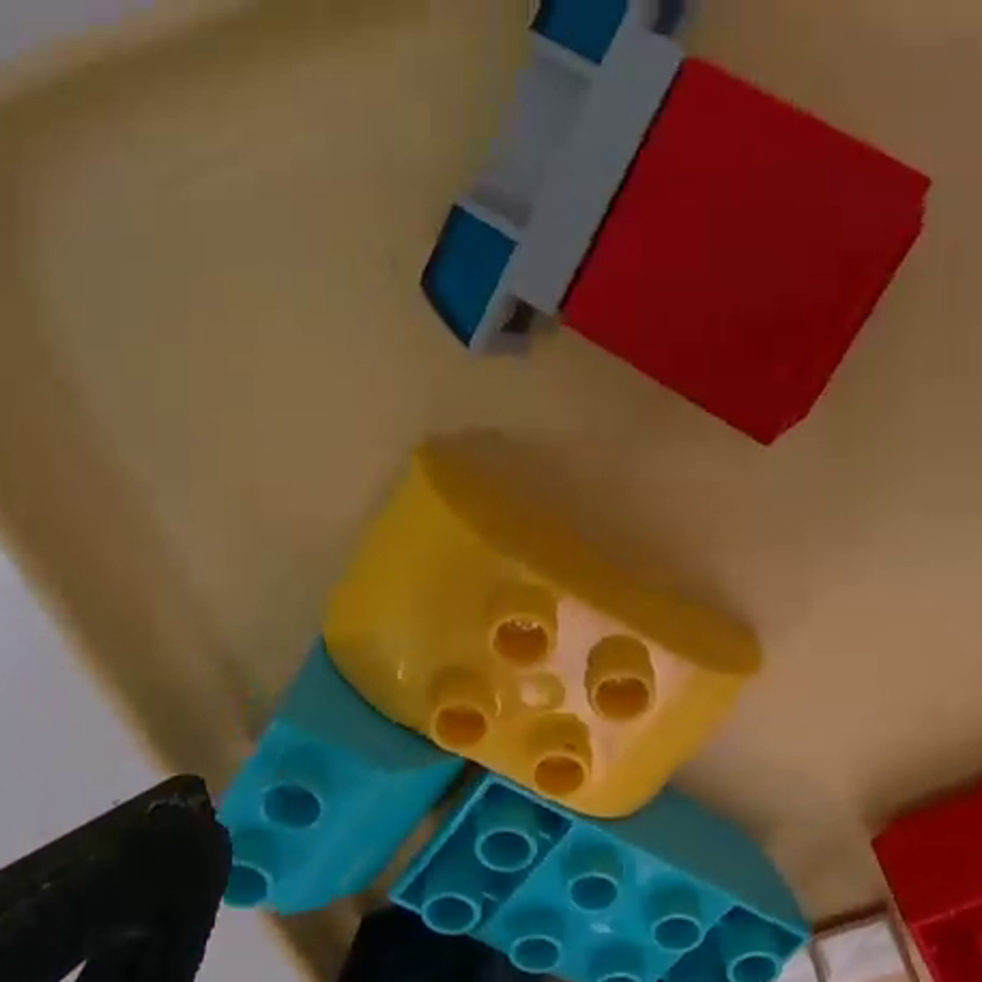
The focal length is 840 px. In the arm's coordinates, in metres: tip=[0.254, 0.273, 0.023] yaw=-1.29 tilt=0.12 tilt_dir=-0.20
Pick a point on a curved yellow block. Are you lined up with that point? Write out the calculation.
Curved yellow block: pixel (527, 658)
Where the gripper would land: (613, 695)
Gap right in the image ≈ -0.012 m
Gap up in the image ≈ 0.006 m
Image right, in the arm's axes = (cos(yaw), sin(yaw)) = (cos(-1.29), sin(-1.29)) = (0.277, -0.961)
Image up, in the arm's axes = (-sin(yaw), cos(yaw)) = (0.961, 0.277)
Move = gap right × image right + gap up × image up = -0.012 × (0.277, -0.961) + 0.006 × (0.961, 0.277) = (0.002, 0.013) m
Goal = tip + move = (0.254, 0.273) + (0.002, 0.013) = (0.256, 0.286) m
Length of the move = √(0.002² + 0.013²) = 0.013 m
Lined up (within 0.02 m)? 0.013 < 0.02, so yes
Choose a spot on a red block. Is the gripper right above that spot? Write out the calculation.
Red block: pixel (748, 248)
Where the gripper would land: (613, 695)
Gap right in the image ≈ 0.016 m
Gap up in the image ≈ 0.062 m
Image right, in the arm's axes = (cos(yaw), sin(yaw)) = (cos(-1.29), sin(-1.29)) = (0.277, -0.961)
Image up, in the arm's axes = (-sin(yaw), cos(yaw)) = (0.961, 0.277)
Move = gap right × image right + gap up × image up = 0.016 × (0.277, -0.961) + 0.062 × (0.961, 0.277) = (0.064, 0.002) m
Goal = tip + move = (0.254, 0.273) + (0.064, 0.002) = (0.318, 0.275) m
Length of the move = √(0.064² + 0.002²) = 0.064 m
Lined up (within 0.02 m)? 0.064 ≥ 0.02, so no
